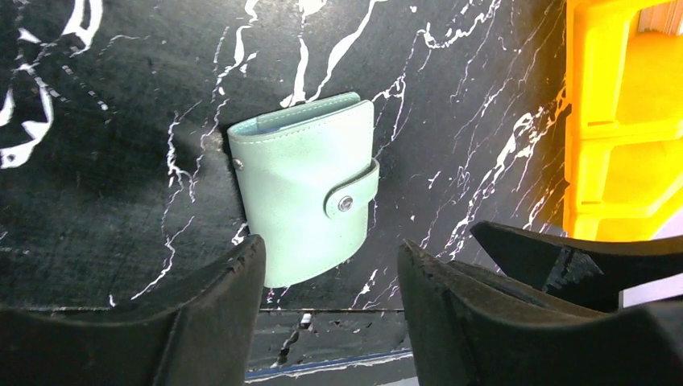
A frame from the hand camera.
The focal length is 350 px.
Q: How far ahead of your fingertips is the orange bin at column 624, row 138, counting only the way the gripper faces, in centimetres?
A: 12.8cm along the approach axis.
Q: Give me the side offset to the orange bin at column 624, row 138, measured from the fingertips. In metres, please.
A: 0.232m to the right, more or less.
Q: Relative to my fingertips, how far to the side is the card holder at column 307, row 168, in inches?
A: Probably 0.5in to the left.
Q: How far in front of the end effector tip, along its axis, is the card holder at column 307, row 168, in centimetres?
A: Around 4.0cm forward.
